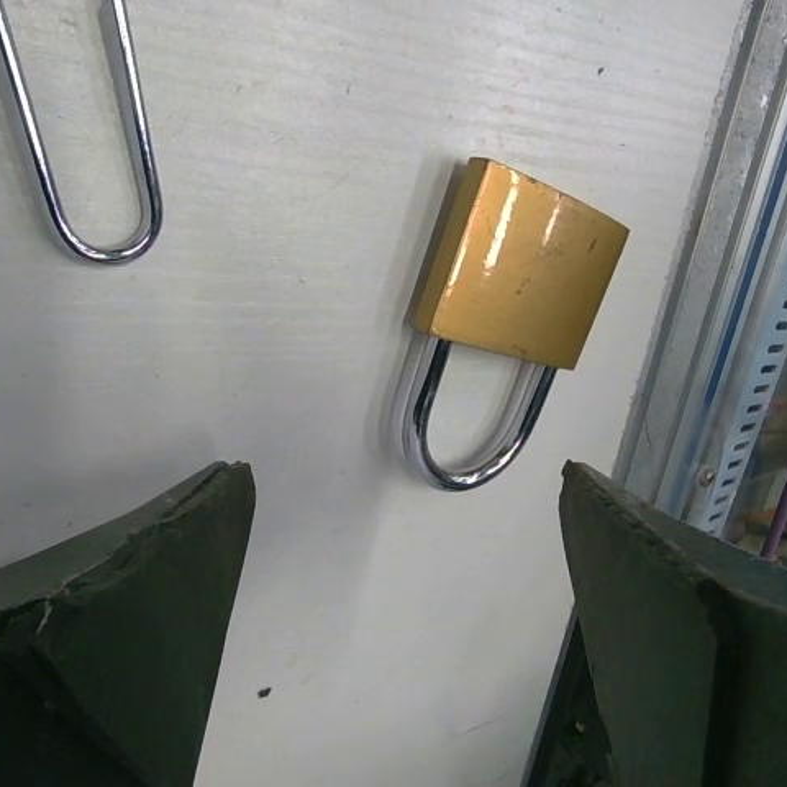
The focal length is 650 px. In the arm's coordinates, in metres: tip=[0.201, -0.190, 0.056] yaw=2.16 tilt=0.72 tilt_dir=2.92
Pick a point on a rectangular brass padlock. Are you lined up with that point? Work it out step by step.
Rectangular brass padlock: pixel (527, 254)
Spot straight below the gripper: (319, 409)
Error right in the image ≈ 0.060 m
Error up in the image ≈ 0.041 m
Image right, in the arm's axes = (cos(yaw), sin(yaw)) = (cos(2.16), sin(2.16)) = (-0.556, 0.831)
Image up, in the arm's axes = (-sin(yaw), cos(yaw)) = (-0.831, -0.556)
Move = error right · image right + error up · image up = 0.060 · (-0.556, 0.831) + 0.041 · (-0.831, -0.556) = (-0.067, 0.027) m
Target = tip + move = (0.201, -0.190) + (-0.067, 0.027) = (0.134, -0.163) m
Length of the move = √((-0.067)² + 0.027²) = 0.072 m
Lined up (within 0.02 m)? 0.072 ≥ 0.02, so no
